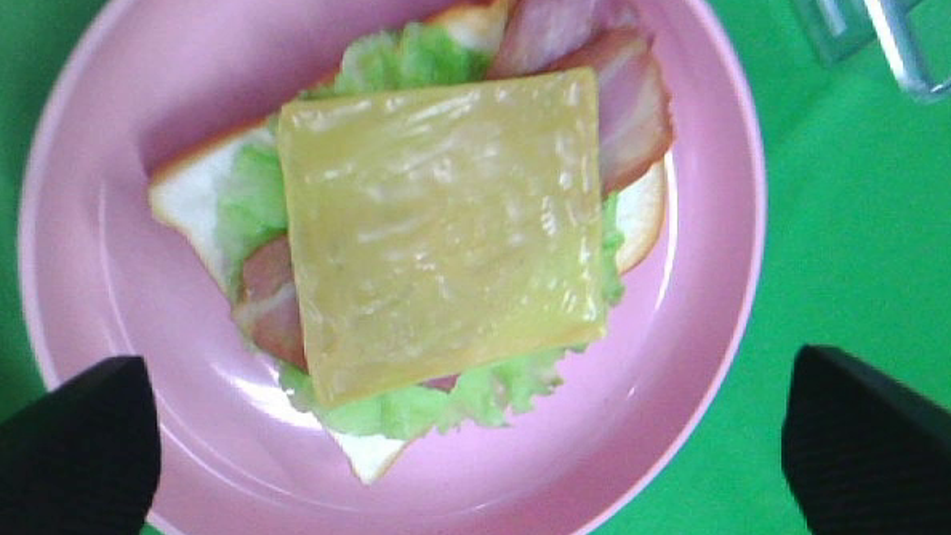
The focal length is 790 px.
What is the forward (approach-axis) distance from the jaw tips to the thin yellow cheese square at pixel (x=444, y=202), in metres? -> 0.099 metres
